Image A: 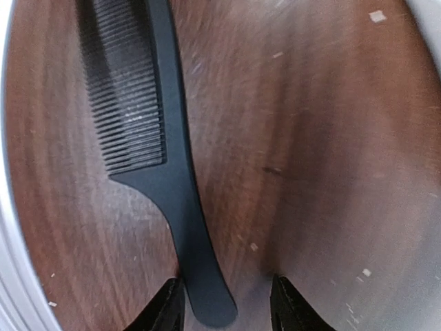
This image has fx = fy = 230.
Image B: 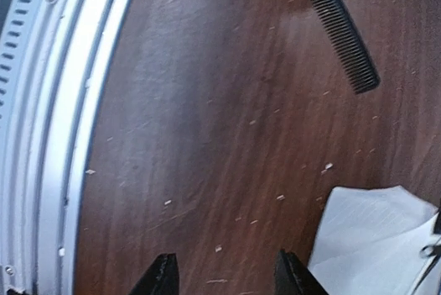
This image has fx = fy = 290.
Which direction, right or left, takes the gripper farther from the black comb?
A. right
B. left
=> B. left
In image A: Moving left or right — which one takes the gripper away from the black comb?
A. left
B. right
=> B. right
